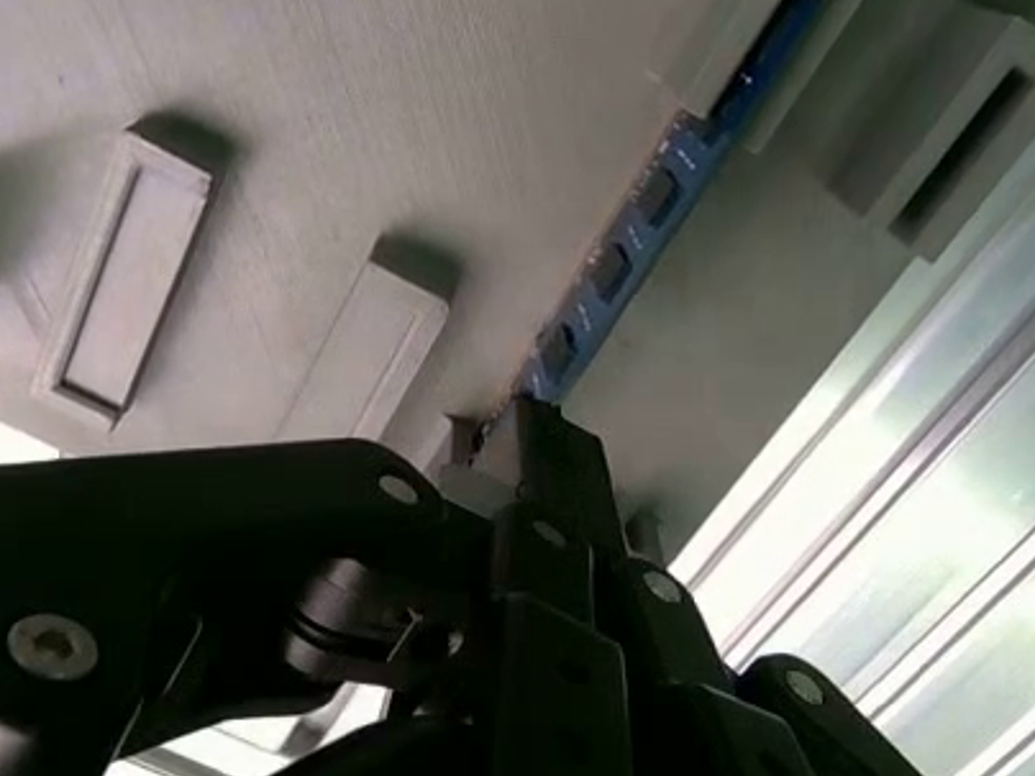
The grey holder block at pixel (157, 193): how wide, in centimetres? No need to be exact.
2
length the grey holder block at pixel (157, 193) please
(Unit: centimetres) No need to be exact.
6
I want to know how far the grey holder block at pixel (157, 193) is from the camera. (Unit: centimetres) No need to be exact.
18
